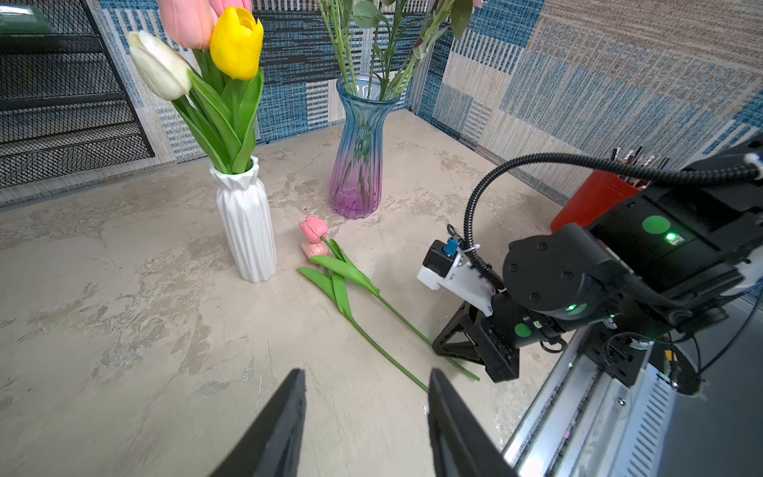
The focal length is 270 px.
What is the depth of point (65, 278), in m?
0.379
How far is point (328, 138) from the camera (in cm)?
73.3
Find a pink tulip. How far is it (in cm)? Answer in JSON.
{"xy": [314, 227], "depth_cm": 42.3}
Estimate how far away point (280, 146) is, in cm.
67.5
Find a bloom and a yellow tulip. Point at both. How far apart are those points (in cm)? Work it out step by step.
Bloom: pixel (163, 66), depth ≈ 18.7 cm
Yellow tulip: pixel (237, 35), depth ≈ 17.6 cm
Difference across the image ≈ 5.9 cm
Depth difference = 18.7 - 17.6 = 1.1 cm
Distance = sqrt(difference across the image^2 + depth difference^2) = sqrt(5.9^2 + 1.1^2) = 6.0 cm
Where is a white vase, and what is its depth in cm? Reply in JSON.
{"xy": [242, 197], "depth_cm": 30.7}
